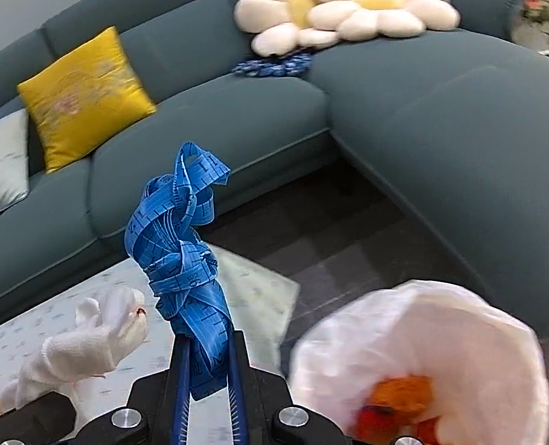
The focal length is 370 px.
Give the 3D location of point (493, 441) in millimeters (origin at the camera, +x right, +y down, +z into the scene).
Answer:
(263, 234, 317)

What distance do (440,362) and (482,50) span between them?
0.891 meters

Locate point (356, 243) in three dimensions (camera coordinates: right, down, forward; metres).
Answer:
(0.241, 0.057, 1.076)

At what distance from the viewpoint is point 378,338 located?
13.36 inches

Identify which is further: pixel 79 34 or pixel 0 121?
pixel 79 34

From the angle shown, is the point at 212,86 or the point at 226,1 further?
the point at 226,1

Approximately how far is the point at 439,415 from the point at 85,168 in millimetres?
1140

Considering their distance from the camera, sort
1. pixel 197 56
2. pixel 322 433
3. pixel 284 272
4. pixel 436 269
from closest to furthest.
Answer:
pixel 322 433 → pixel 436 269 → pixel 284 272 → pixel 197 56

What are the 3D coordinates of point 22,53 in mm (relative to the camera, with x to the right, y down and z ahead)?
(-959, -711, 1130)

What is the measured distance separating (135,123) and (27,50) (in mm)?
629

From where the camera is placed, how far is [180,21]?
1.259 meters

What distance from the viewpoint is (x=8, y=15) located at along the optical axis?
3.576 feet

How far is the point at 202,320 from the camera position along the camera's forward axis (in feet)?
0.365

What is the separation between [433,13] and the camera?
103.0cm

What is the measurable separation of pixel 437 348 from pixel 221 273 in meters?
0.308

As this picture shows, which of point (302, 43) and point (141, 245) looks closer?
point (141, 245)

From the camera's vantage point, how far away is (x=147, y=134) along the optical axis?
3.346 feet

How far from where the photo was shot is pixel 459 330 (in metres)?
0.356

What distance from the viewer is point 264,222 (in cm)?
123.7

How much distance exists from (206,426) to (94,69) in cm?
118.5

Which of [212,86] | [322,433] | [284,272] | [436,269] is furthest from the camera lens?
[212,86]

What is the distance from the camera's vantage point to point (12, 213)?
3.189 ft

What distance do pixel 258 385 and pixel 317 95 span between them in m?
0.972
